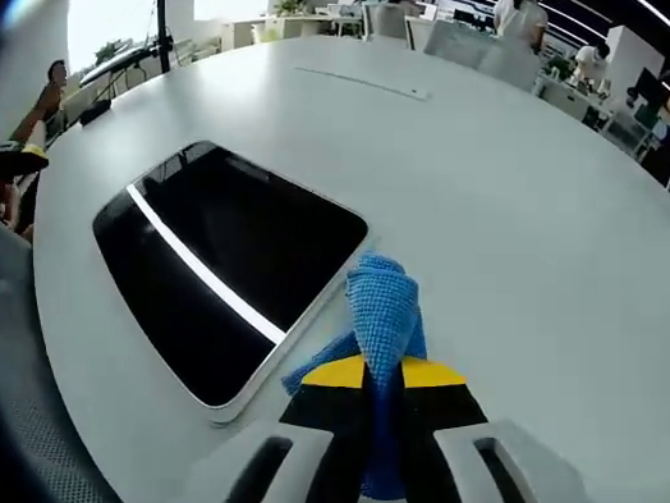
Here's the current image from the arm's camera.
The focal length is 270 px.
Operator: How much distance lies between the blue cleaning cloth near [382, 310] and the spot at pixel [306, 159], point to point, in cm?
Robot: A string stretched from the blue cleaning cloth near [382, 310] to the spot at pixel [306, 159] would measure 18.4 cm.
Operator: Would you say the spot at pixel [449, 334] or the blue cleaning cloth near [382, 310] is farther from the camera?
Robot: From the camera's viewpoint, the farther of the spot at pixel [449, 334] and the blue cleaning cloth near [382, 310] is the spot at pixel [449, 334].
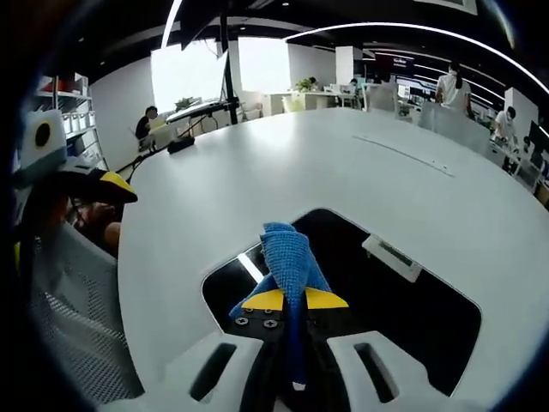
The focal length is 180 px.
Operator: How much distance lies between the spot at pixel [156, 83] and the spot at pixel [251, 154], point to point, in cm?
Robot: A string stretched from the spot at pixel [156, 83] to the spot at pixel [251, 154] would measure 457.2 cm.
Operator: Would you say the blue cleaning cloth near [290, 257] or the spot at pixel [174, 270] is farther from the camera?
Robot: From the camera's viewpoint, the farther of the blue cleaning cloth near [290, 257] and the spot at pixel [174, 270] is the spot at pixel [174, 270].
